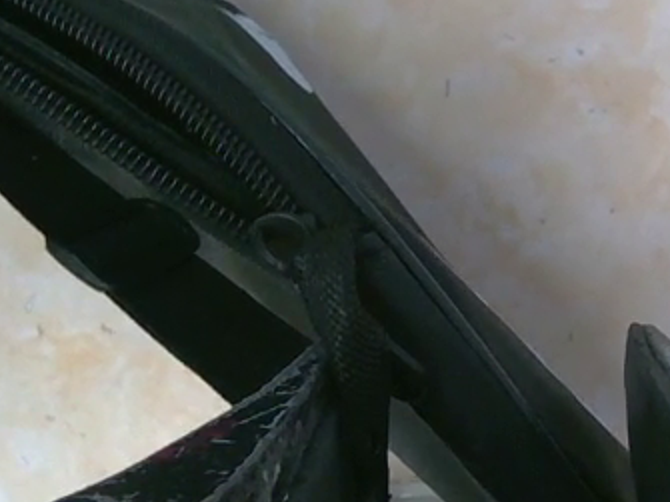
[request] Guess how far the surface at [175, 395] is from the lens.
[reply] 37.6 cm
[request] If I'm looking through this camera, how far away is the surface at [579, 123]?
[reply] 34.2 cm
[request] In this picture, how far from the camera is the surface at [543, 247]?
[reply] 34.5 cm
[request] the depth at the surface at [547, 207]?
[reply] 34.5 cm
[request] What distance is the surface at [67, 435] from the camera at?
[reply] 38.5 cm
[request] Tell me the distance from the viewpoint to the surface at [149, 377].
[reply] 37.8 cm
